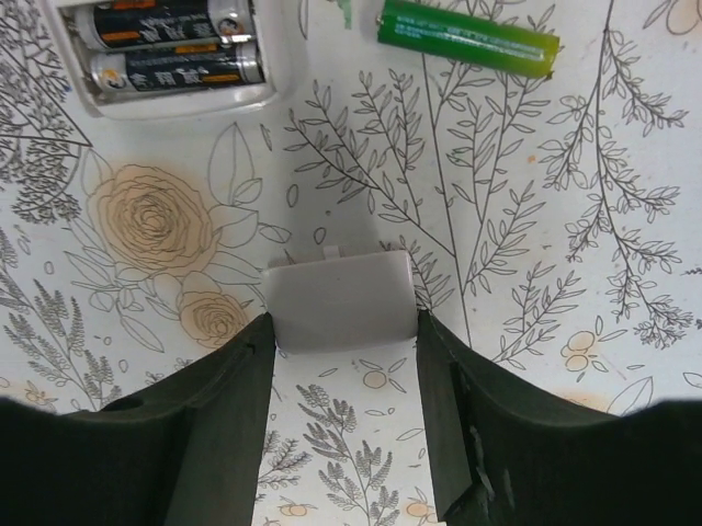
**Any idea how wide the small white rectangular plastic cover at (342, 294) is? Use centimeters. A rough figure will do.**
roughly 5 cm

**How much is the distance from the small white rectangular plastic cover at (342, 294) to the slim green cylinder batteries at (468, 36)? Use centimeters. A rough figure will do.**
roughly 8 cm

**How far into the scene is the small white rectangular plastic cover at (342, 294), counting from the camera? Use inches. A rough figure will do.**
roughly 6 in

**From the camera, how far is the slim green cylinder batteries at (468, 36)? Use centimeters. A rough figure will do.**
roughly 10 cm

